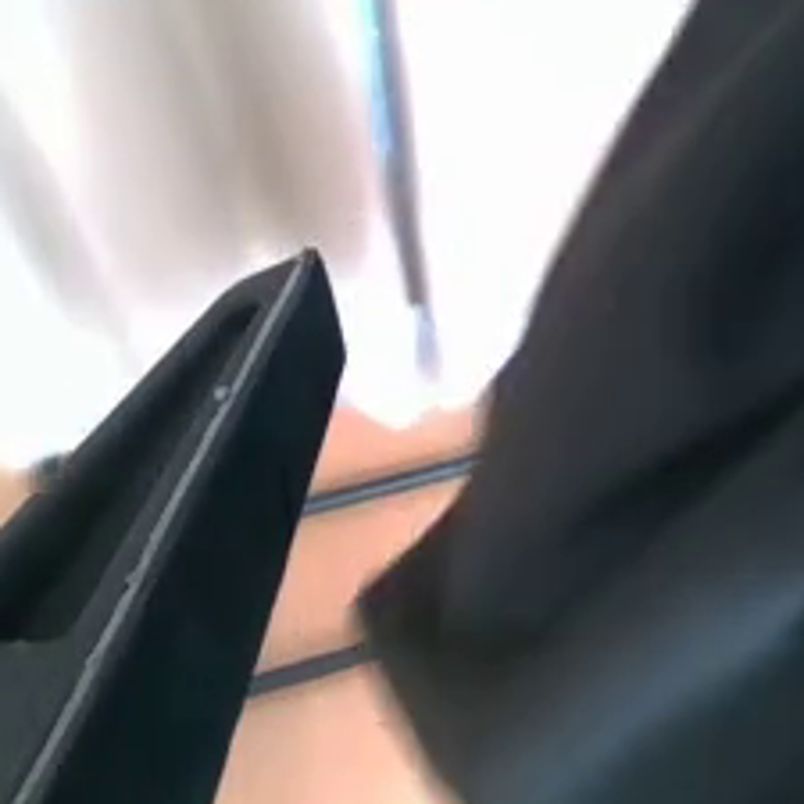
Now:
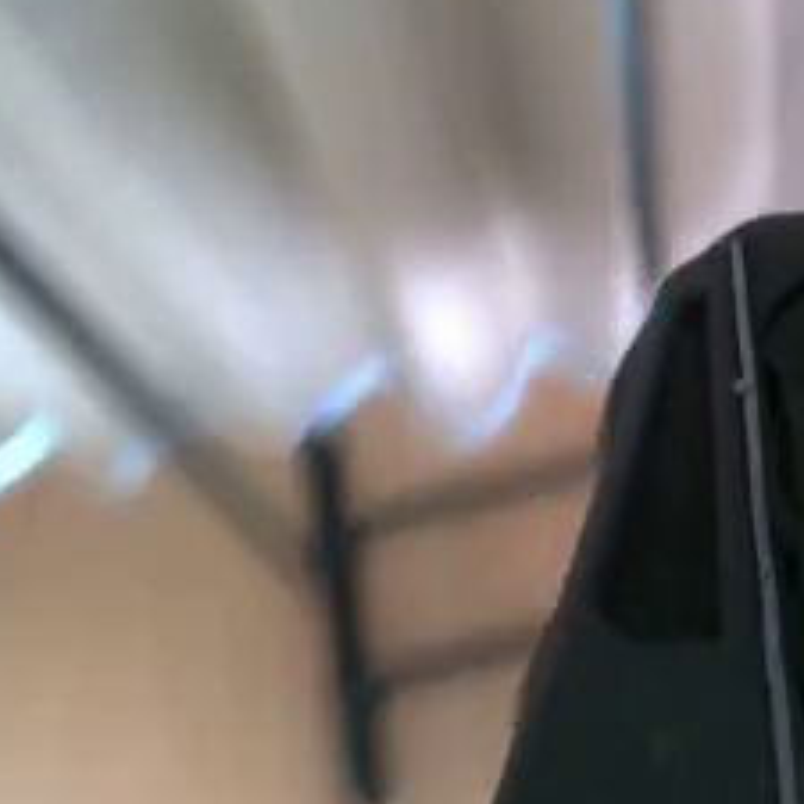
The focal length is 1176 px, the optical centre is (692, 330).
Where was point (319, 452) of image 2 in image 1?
[55, 490]
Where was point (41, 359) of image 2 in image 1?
out of view
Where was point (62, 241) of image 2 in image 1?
out of view
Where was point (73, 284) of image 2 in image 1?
out of view
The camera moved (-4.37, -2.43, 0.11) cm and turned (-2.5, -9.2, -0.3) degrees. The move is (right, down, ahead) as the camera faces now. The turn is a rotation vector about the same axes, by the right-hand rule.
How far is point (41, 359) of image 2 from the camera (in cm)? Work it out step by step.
Same point in image 1: out of view, so can't triangulate
Estimated depth ≈ 109.9 cm
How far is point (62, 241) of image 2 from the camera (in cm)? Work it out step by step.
Same point in image 1: out of view, so can't triangulate
Estimated depth ≈ 100.0 cm
